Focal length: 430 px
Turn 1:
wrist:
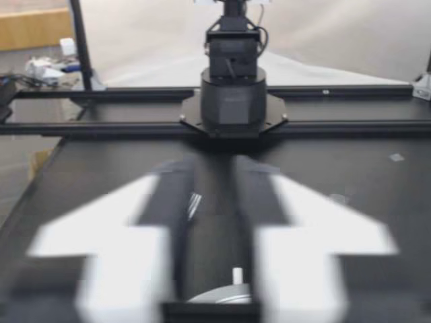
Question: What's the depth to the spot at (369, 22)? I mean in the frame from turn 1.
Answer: 40.1in.

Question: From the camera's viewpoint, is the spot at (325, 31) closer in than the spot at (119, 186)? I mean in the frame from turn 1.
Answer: No.

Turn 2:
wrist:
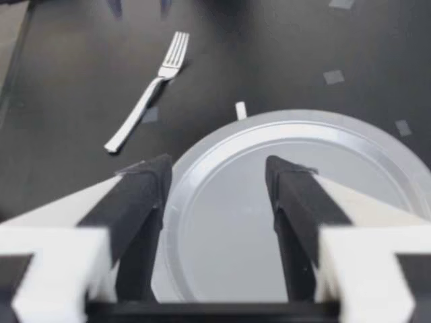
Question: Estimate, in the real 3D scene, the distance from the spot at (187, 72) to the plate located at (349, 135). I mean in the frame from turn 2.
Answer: 8.8in.

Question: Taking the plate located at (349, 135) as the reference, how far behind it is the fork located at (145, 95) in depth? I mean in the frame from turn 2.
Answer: 3.9in.

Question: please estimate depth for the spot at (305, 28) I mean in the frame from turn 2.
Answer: 21.5in.

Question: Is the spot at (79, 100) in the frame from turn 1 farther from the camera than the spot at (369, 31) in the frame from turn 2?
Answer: Yes.

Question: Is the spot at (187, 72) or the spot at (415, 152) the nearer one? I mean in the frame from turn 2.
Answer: The spot at (415, 152).

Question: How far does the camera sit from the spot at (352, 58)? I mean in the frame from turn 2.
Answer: 19.5in.

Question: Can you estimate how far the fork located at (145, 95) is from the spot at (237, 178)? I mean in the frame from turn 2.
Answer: 6.9in.

